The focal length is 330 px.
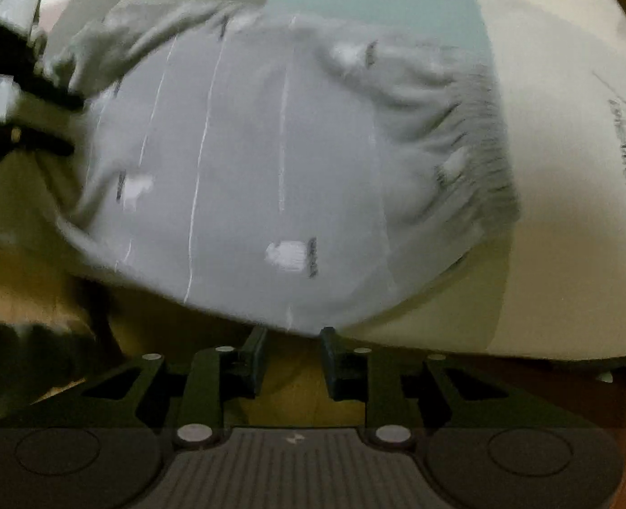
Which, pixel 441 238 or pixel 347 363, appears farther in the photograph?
pixel 441 238

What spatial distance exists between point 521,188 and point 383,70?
127 mm

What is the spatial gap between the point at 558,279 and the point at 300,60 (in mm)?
242

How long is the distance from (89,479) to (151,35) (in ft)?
0.974

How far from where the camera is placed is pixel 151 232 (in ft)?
0.644

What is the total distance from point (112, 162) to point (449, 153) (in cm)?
22.8

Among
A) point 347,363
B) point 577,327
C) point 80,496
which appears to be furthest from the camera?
point 577,327

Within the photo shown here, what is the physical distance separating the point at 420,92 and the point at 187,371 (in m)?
0.215

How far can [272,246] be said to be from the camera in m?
0.195

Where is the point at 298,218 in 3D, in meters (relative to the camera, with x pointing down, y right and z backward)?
(-0.021, -0.009, -0.197)

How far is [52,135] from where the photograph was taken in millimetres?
163

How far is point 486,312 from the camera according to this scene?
0.630ft

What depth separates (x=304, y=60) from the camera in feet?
0.709

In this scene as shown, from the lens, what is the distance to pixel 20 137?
14.0cm

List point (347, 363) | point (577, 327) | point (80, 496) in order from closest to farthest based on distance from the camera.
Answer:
point (80, 496), point (347, 363), point (577, 327)

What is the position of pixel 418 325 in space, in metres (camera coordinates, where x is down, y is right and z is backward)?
(0.042, 0.063, -0.191)

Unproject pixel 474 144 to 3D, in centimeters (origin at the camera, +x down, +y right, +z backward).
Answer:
(-7.2, 10.8, -19.6)

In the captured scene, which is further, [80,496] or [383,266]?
[383,266]

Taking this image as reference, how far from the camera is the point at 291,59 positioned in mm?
216

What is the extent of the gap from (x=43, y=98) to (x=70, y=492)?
236 mm

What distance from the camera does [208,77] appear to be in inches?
8.39

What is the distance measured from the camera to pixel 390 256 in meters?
0.192
